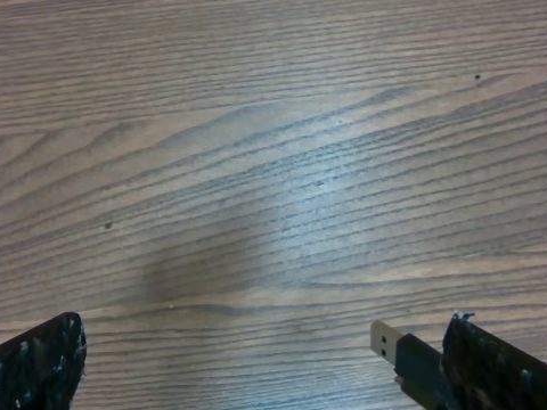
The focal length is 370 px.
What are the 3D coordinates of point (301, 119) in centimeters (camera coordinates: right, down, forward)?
(1.9, -5.7, 24.8)

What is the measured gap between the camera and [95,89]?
0.25m

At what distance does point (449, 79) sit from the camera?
9.97 inches

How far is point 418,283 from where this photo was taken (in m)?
0.24

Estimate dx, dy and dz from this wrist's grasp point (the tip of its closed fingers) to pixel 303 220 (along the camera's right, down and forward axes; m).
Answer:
(0.022, -0.024, 0.149)

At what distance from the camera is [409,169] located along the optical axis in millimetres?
248

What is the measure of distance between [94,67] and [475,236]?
0.917ft

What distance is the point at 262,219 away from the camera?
9.58 inches

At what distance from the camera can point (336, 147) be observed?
24.8 centimetres

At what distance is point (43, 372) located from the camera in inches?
3.09

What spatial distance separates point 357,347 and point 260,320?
0.07m

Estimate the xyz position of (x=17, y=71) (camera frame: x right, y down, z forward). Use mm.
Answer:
(-172, -90, 245)

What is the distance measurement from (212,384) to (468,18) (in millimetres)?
301

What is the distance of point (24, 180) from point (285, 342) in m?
0.20

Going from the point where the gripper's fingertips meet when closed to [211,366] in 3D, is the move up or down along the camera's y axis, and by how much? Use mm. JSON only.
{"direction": "down", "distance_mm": 70}

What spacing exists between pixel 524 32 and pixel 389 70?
10.1 cm

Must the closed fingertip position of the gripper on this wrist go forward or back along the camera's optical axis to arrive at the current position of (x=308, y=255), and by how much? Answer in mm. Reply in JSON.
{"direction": "forward", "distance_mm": 147}

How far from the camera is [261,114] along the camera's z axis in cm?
24.8

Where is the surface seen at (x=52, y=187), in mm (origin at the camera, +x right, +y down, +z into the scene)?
(-145, -12, 241)

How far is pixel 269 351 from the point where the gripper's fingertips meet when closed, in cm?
15.5

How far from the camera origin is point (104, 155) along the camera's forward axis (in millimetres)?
243

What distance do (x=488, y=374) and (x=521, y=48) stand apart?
0.26 m
